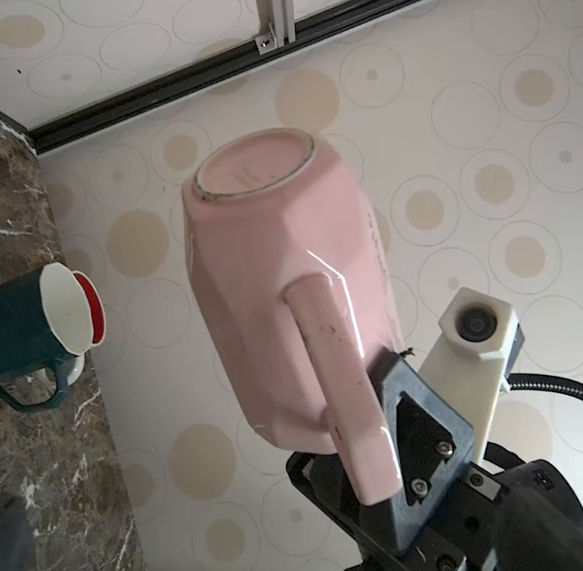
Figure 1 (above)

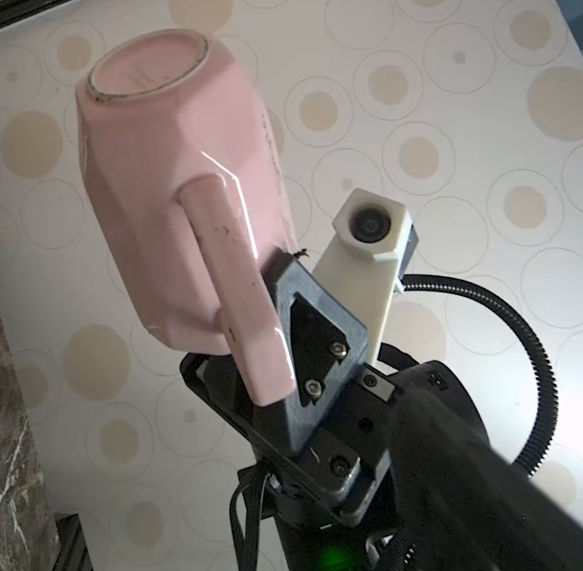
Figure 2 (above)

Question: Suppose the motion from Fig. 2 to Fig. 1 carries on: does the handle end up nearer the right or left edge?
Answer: right

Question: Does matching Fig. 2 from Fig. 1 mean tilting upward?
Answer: no

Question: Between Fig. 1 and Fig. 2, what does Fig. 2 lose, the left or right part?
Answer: left

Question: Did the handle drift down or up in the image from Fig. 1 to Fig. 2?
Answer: up

